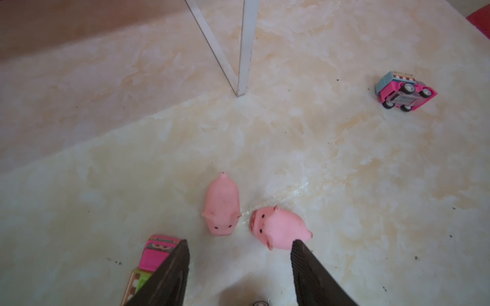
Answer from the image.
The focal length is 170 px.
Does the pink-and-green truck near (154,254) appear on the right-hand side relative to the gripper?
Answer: No.
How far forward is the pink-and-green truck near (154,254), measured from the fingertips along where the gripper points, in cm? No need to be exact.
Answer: 2 cm.
